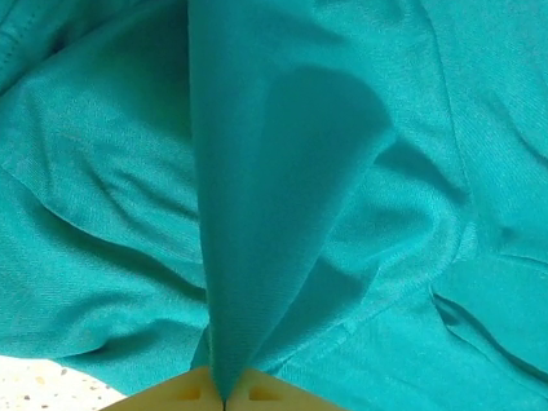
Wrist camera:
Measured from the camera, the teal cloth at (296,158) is fourteen centimetres away.
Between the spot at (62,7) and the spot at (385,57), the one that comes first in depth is the spot at (62,7).
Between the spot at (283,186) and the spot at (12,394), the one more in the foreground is the spot at (283,186).
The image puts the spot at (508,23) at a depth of twenty centimetres.
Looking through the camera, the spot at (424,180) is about nineteen centimetres away.
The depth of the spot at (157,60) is fourteen centimetres.
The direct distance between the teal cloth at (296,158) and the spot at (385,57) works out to six centimetres.
